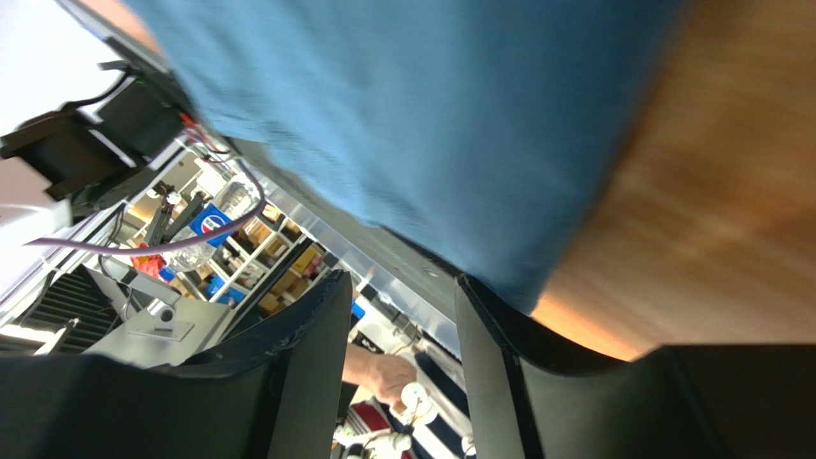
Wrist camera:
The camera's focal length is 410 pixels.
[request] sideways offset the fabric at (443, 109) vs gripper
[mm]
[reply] right: 8
